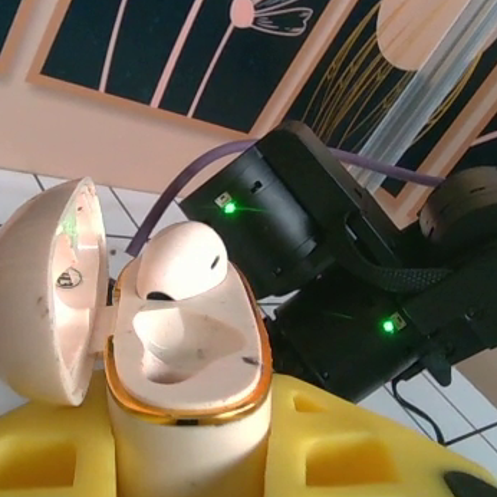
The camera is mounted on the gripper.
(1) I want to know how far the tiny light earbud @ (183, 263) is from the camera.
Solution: 92 mm
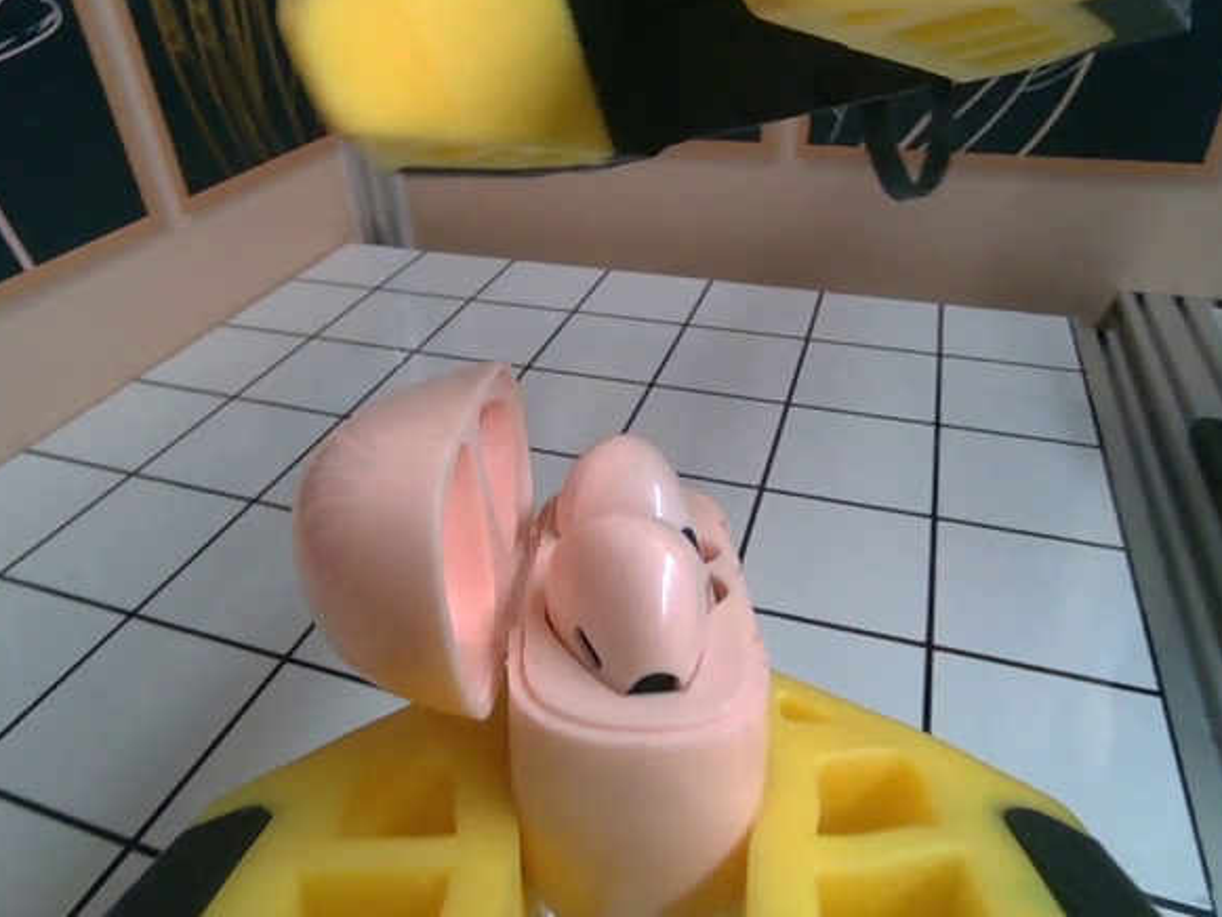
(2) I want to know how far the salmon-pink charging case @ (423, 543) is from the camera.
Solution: 60 mm
